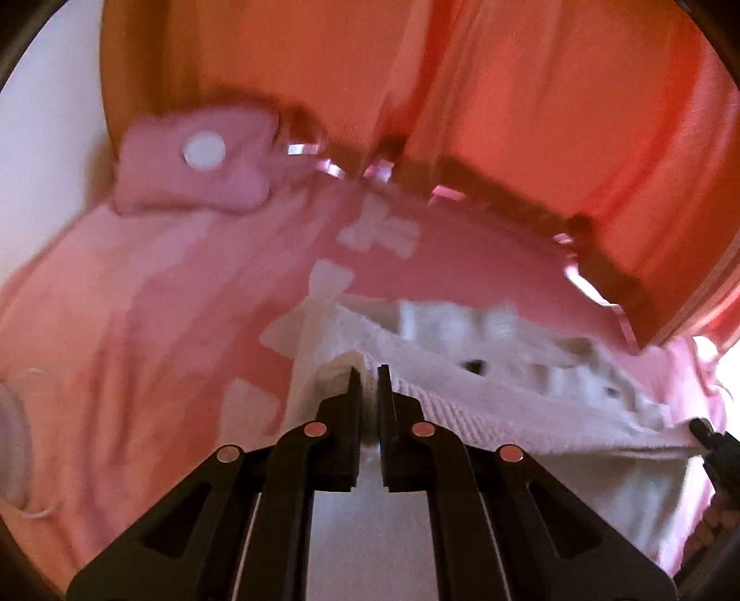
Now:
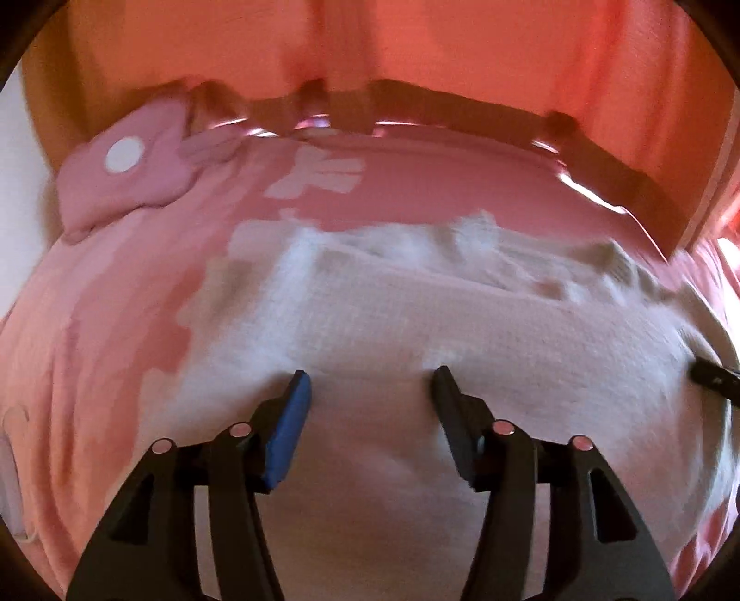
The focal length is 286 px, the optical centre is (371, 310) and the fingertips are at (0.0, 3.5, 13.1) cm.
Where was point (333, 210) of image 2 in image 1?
[394, 272]
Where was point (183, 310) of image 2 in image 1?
[270, 332]
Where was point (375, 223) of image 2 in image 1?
[427, 291]
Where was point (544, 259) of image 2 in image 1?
[543, 345]
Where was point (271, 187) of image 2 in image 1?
[343, 231]
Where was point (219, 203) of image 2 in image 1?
[296, 234]
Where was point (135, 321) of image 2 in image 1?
[215, 329]
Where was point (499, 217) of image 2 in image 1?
[515, 303]
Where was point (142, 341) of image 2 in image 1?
[225, 350]
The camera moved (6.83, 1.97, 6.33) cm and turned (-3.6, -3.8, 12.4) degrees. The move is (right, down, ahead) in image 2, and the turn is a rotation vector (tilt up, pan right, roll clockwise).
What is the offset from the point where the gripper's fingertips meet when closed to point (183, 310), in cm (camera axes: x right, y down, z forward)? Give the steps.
Same point in image 1: (270, 332)
Lens distortion: too large to triangulate
Estimated depth ≈ 17.0 cm
Right of the camera ≈ -13.3 cm
Down from the camera ≈ 0.0 cm
From the fingertips = (right, down, depth) − fingertips = (-13.3, 0.0, 17.0) − (0.0, 3.5, 13.1) = (-13.3, -3.5, 3.9) cm
Is that point where the fingertips would close? no
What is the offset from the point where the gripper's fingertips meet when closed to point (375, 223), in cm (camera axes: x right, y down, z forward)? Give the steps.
Same point in image 1: (427, 291)
Lens distortion: small
Corrected for the turn = (427, 291) rotated by (3.6, 3.8, -12.4) degrees = (440, 259)
Parallax in x = 440 − 375 = 65 px
Pixels from centre = 440 − 371 = 69 px
Depth = (focal length × move right − pixels from centre × move ahead) / parallax = (286 × 6.83 − 69 × 6.33) / 65 = (1953.38 − 436.77) / 65 = 1516.61 / 65 = 23.3 cm
Right of the camera ≈ 0.3 cm
Down from the camera ≈ -7.3 cm
From the fingertips = (right, down, depth) − fingertips = (0.3, -7.3, 23.3) − (0.0, 3.5, 13.1) = (0.3, -10.8, 10.2) cm
Is that point where the fingertips would close? no
